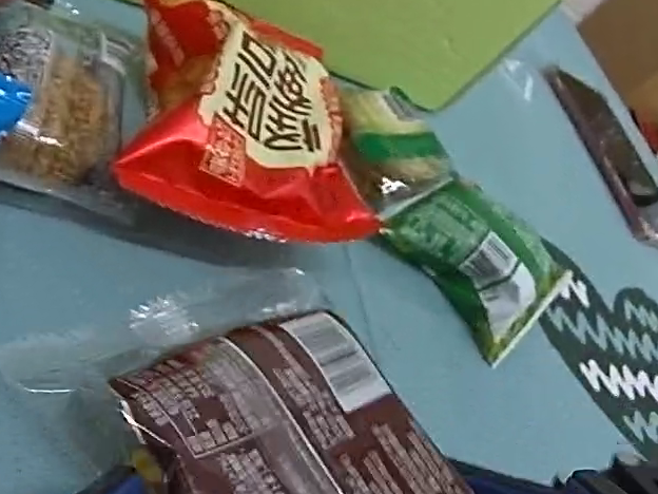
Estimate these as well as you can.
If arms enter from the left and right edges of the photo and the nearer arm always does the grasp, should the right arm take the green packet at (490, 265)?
Yes
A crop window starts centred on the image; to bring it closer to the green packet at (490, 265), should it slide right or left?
Right
